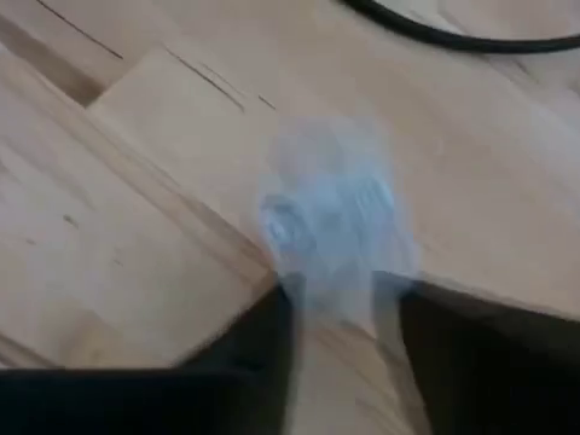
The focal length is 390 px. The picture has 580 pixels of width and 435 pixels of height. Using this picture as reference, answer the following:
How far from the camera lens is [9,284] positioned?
0.112 meters

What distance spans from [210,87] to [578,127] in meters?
0.152

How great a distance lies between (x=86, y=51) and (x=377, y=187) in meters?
0.108

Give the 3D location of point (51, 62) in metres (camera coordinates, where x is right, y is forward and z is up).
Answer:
(-0.076, 0.126, 0.050)

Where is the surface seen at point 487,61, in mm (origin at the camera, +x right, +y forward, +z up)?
(82, 160, 65)

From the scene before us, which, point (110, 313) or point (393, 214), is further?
point (393, 214)

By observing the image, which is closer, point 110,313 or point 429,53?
point 110,313

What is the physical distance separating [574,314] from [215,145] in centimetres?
14.8

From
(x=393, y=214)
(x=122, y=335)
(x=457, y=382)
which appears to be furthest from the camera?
(x=393, y=214)

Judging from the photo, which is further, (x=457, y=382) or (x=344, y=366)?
(x=344, y=366)

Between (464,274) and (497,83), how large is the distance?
3.19 inches

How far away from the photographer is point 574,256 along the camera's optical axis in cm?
15.1

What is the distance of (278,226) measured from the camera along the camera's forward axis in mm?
129

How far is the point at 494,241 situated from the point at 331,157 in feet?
0.228

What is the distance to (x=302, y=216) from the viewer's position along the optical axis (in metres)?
0.127

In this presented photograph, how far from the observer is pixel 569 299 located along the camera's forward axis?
147mm

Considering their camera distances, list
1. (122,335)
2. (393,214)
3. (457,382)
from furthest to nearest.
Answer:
(393,214) → (122,335) → (457,382)

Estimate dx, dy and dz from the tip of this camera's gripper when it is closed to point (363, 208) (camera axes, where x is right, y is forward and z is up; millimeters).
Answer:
(12, 22, 22)

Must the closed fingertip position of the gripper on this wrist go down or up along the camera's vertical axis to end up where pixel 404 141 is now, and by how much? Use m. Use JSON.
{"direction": "up", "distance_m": 0.048}

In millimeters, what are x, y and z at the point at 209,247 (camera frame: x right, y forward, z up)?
(-25, 125, -9)

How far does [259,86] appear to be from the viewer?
13.9 cm

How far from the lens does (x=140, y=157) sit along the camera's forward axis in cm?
12.6

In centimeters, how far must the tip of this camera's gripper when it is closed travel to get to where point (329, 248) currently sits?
1.9

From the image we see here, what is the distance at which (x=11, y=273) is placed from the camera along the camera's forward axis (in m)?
0.113

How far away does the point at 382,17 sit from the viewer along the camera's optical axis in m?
0.153

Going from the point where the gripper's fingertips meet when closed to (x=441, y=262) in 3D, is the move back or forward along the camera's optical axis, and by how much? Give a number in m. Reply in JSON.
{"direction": "forward", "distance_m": 0.031}
